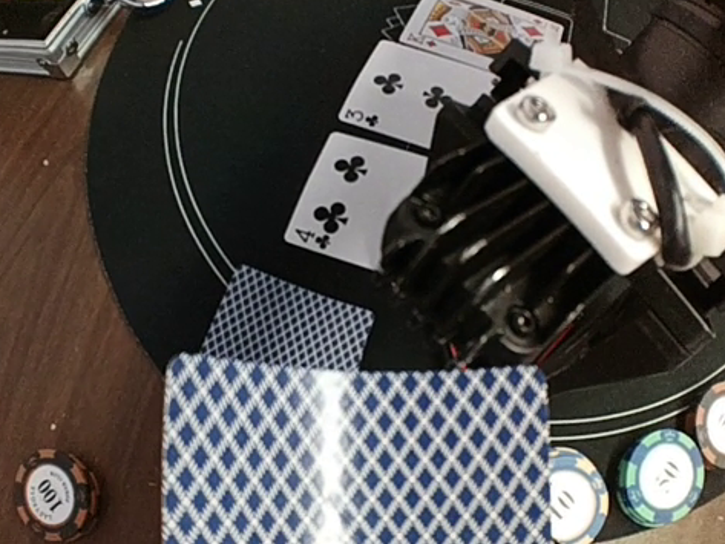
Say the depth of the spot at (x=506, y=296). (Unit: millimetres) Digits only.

80

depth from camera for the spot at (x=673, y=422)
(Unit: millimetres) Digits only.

192

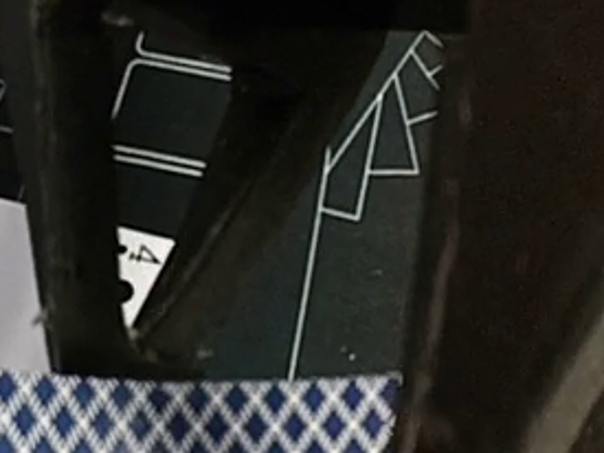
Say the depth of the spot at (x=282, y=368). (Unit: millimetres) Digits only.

195

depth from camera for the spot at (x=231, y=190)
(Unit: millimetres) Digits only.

112

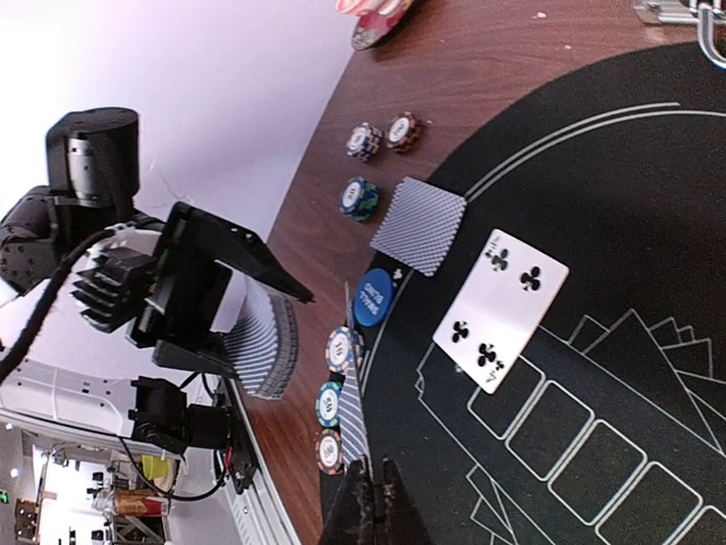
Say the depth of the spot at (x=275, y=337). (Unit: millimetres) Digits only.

194

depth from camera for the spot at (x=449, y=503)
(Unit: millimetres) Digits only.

203

